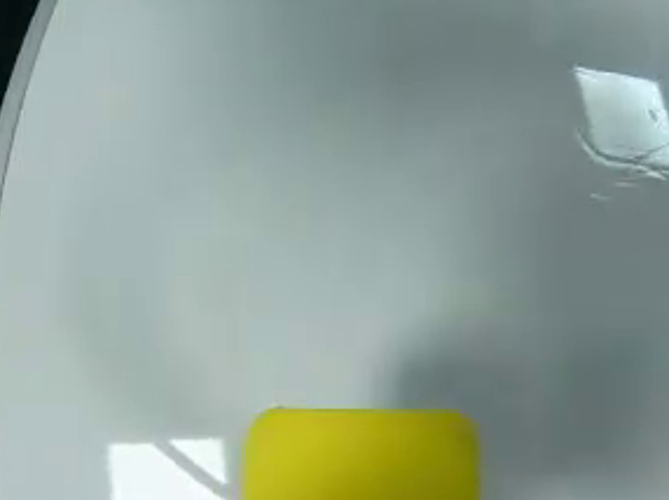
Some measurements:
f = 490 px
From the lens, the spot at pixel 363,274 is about 206mm away.
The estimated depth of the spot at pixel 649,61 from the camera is 240mm.
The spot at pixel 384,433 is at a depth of 91mm.
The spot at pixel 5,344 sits 206mm from the camera.
